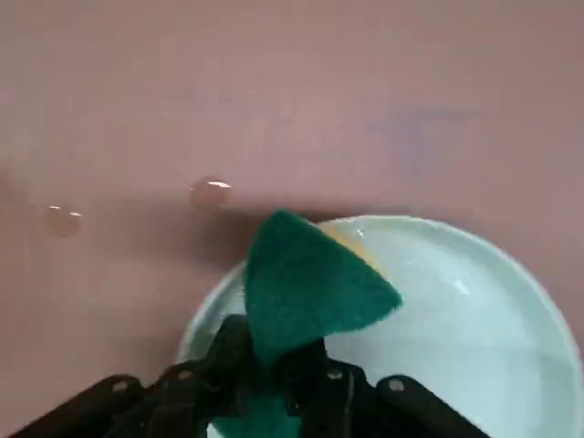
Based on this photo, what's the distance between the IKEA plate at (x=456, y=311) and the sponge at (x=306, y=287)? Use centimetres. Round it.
9
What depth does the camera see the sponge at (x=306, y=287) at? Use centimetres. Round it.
12
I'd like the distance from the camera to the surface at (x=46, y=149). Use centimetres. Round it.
17
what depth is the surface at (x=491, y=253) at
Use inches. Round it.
6
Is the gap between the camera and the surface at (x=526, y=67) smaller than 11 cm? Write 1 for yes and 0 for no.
0
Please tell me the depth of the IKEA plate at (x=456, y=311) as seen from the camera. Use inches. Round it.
7
